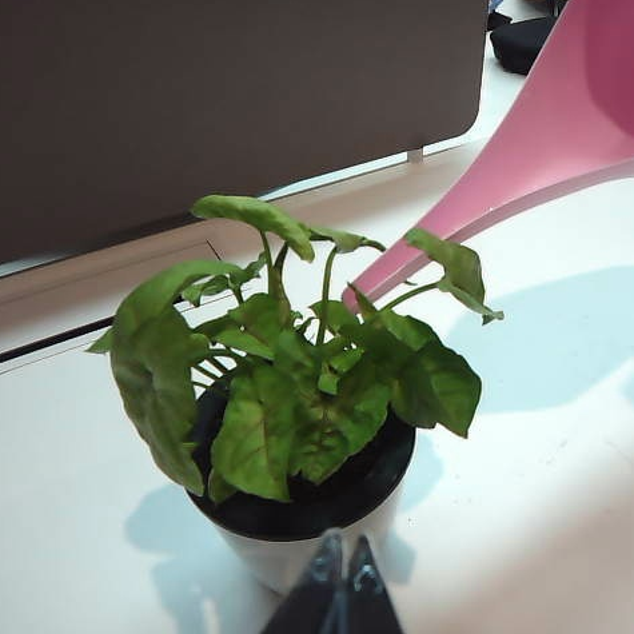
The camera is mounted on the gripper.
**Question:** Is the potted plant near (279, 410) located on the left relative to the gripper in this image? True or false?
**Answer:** true

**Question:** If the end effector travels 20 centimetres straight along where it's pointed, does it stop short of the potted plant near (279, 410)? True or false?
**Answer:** false

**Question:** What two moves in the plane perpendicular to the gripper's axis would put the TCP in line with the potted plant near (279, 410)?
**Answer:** left by 4.6 centimetres, down by 7.8 centimetres

